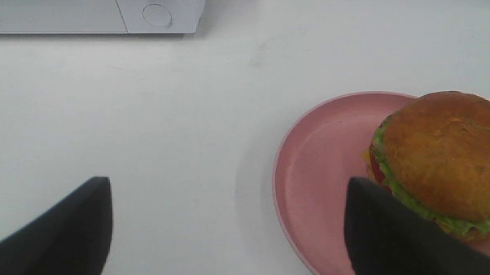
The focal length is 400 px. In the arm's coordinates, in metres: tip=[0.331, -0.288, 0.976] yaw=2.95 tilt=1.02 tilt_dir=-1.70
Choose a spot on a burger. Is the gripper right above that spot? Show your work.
Burger: pixel (436, 159)
Spot straight below the gripper: below the image
Offset right in the image ≈ 0.129 m
Offset up in the image ≈ 0.083 m
Image right, in the arm's axes = (cos(yaw), sin(yaw)) = (cos(2.95), sin(2.95)) = (-0.982, 0.190)
Image up, in the arm's axes = (-sin(yaw), cos(yaw)) = (-0.190, -0.982)
Move = offset right * image right + offset up * image up = 0.129 * (-0.982, 0.190) + 0.083 * (-0.190, -0.982) = (-0.142, -0.057) m
New position = tip + move = (0.331, -0.288) + (-0.142, -0.057) = (0.189, -0.345) m
Distance to move = sqrt((-0.142)^2 + (-0.057)^2) = 0.153 m
Lined up (within 0.02 m)? 0.153 >= 0.02, so no
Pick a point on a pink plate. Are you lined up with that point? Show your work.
Pink plate: pixel (318, 164)
Spot straight below the gripper: below the image
Offset right in the image ≈ 0.070 m
Offset up in the image ≈ 0.138 m
Image right, in the arm's axes = (cos(yaw), sin(yaw)) = (cos(2.95), sin(2.95)) = (-0.982, 0.190)
Image up, in the arm's axes = (-sin(yaw), cos(yaw)) = (-0.190, -0.982)
Move = offset right * image right + offset up * image up = 0.070 * (-0.982, 0.190) + 0.138 * (-0.190, -0.982) = (-0.095, -0.122) m
New position = tip + move = (0.331, -0.288) + (-0.095, -0.122) = (0.236, -0.410) m
Distance to move = sqrt((-0.095)^2 + (-0.122)^2) = 0.155 m
Lined up (within 0.02 m)? 0.155 >= 0.02, so no
